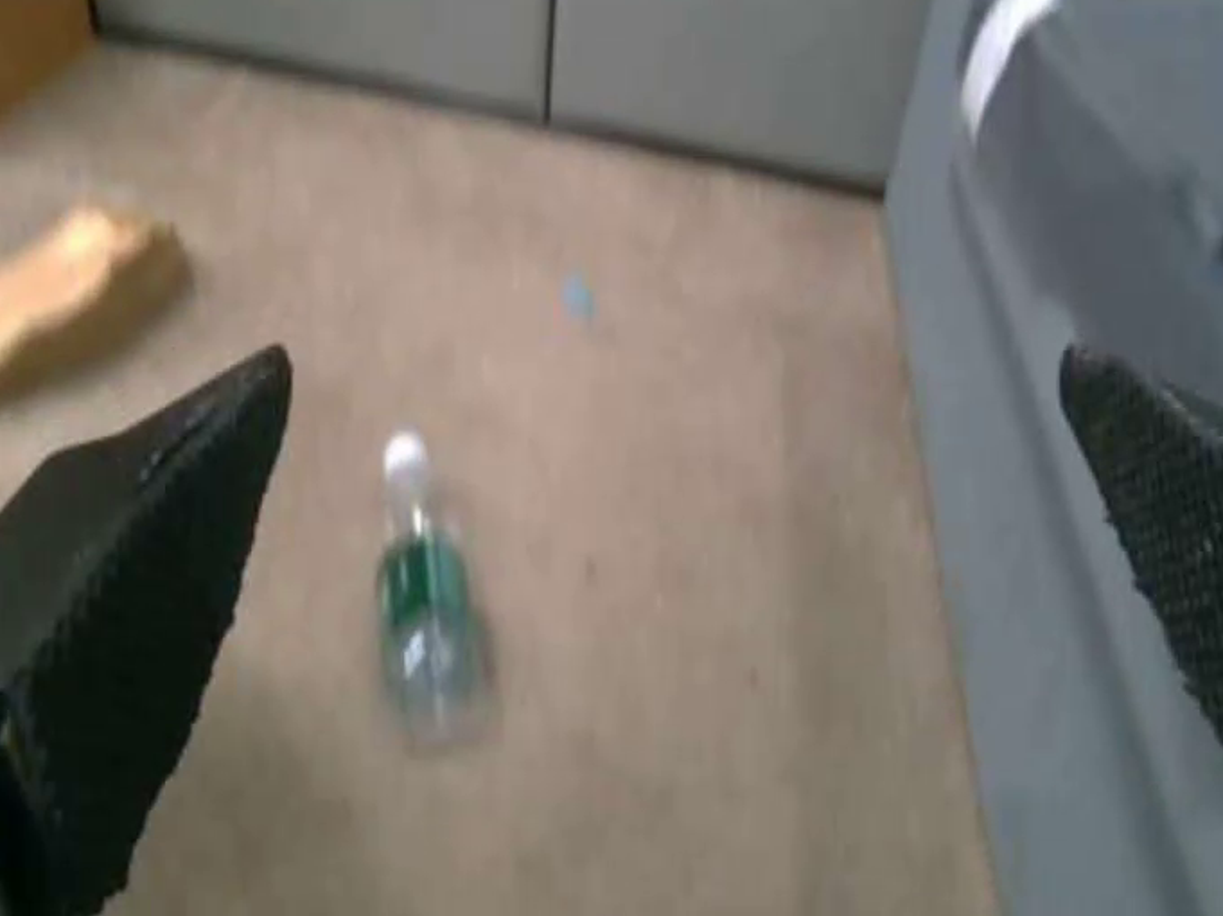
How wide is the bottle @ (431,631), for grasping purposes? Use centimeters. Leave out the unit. 5.7
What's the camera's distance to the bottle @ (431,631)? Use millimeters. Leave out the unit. 522
